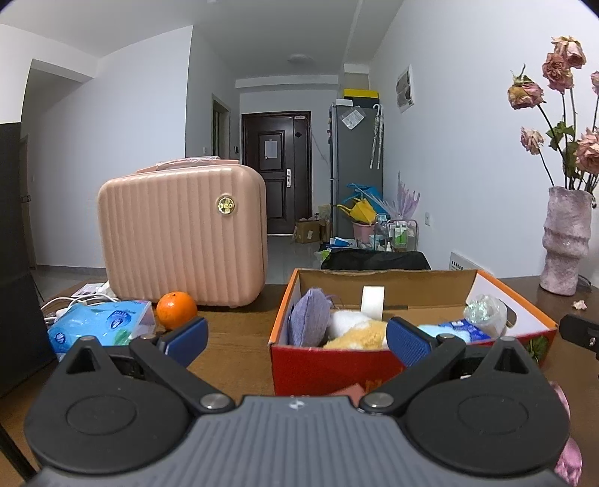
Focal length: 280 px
Operator: distance camera the point at (309, 117)
1. 46 cm
2. 97 cm
3. 429 cm
4. 204 cm
Robot: 3. 429 cm
Operator: distance from the point at (339, 88) to the point at (428, 382)?
1. 1688 cm
2. 453 cm
3. 3258 cm
4. 875 cm
Robot: 2. 453 cm
Operator: Distance of the point at (406, 271) relative to the point at (450, 166)?
1. 127 cm
2. 197 cm
Robot: 1. 127 cm
Operator: Who's farther from the camera here, the point at (450, 166) or the point at (406, 271)?
1. the point at (450, 166)
2. the point at (406, 271)
Robot: 1. the point at (450, 166)
